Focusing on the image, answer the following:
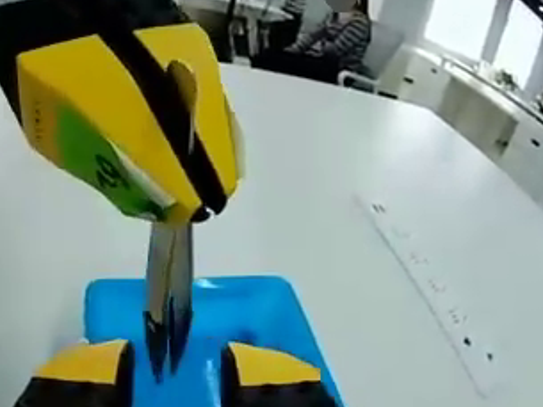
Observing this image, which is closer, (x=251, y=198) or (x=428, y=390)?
(x=428, y=390)

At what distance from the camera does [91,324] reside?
16.8cm

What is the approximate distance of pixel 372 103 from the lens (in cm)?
86.6

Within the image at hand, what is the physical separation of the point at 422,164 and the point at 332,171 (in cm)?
24.5

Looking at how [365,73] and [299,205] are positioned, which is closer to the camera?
[299,205]

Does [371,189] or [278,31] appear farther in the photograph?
[278,31]

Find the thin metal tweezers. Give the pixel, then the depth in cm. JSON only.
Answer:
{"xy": [162, 294], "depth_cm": 10.0}

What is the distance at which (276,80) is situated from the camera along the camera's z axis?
2.514 ft

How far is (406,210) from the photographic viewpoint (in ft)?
1.565

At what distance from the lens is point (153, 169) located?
68 mm

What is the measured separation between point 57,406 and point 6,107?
448mm

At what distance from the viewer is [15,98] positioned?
2.81 inches

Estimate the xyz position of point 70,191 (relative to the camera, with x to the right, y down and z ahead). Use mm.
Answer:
(-177, -10, 299)

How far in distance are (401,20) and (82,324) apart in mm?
4435

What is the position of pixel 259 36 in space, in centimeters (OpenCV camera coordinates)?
(-4.2, -102.4, 216.7)

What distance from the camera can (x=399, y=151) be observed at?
2.137 ft

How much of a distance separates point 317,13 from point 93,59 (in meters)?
2.481

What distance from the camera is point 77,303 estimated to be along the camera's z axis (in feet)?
0.716
